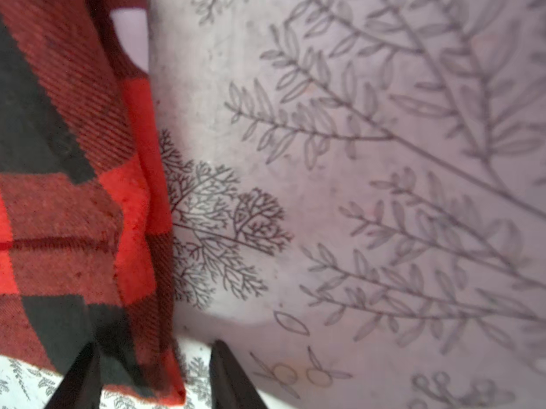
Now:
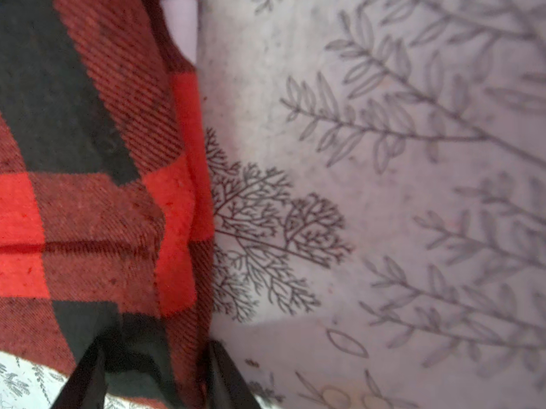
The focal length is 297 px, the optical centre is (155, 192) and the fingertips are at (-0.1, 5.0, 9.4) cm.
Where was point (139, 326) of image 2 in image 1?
[104, 316]
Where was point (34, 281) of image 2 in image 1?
[3, 277]
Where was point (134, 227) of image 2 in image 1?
[97, 223]
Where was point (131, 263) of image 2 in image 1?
[93, 257]
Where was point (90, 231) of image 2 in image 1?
[55, 228]
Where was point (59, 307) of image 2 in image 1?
[28, 302]
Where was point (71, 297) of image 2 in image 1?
[39, 292]
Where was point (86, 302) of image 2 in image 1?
[54, 296]
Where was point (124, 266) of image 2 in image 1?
[88, 260]
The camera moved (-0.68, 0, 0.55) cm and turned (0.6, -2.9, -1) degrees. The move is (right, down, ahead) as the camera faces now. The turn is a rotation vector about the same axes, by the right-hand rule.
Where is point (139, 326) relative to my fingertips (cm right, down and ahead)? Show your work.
Same point in image 1: (104, 316)
Lens distortion: small
Without the rotation = (104, 316) rotated by (-0.6, 2.9, 1) degrees = (117, 318)
Parallax in x = 117 − 139 = -22 px
Pixels from centre = 117 − 155 = -38 px
Depth = (focal length × move right − pixels from centre × move ahead) / parallax = (297 × (-0.68) − (-38) × 0.55) / (-22) = (-201.96 − (-20.9)) / (-22) = -181.06 / (-22) = 8.2 cm
Right of the camera ≈ -0.4 cm
Down from the camera ≈ 3.5 cm
From the fingertips = (right, down, depth) − fingertips = (-0.4, 3.5, 8.2) − (-0.1, 5.0, 9.4) = (-0.3, -1.5, -1.2) cm
If I closed now, would that point be between the fingertips? no
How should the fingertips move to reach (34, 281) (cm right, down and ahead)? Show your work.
Same point in image 1: (3, 277)
Lens distortion: small, but non-square pixels can throw off triangulation
Estimated depth ≈ 9.7 cm
Right of the camera ≈ -3.9 cm
Down from the camera ≈ 2.7 cm
From the fingertips = (right, down, depth) − fingertips = (-3.9, 2.7, 9.7) − (-0.1, 5.0, 9.4) = (-3.8, -2.3, 0.3) cm
If I closed now, would that point be between the fingertips? no
